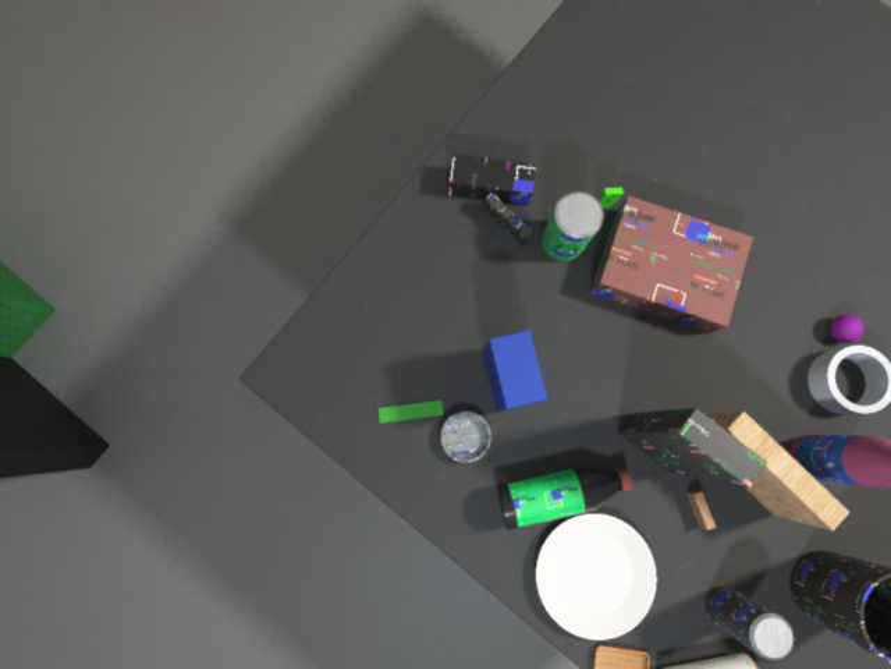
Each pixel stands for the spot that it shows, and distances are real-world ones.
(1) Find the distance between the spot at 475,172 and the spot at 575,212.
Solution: 6.8 inches
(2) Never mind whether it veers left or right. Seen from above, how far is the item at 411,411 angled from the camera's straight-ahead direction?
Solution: 84 degrees
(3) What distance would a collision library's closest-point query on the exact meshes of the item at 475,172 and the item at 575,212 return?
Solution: 1.8 inches
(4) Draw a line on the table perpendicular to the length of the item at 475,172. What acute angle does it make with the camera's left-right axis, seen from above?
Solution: 81 degrees
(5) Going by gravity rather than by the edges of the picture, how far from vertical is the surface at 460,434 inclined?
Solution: 90 degrees
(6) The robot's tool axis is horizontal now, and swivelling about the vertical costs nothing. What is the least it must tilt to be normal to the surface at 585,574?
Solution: 90 degrees
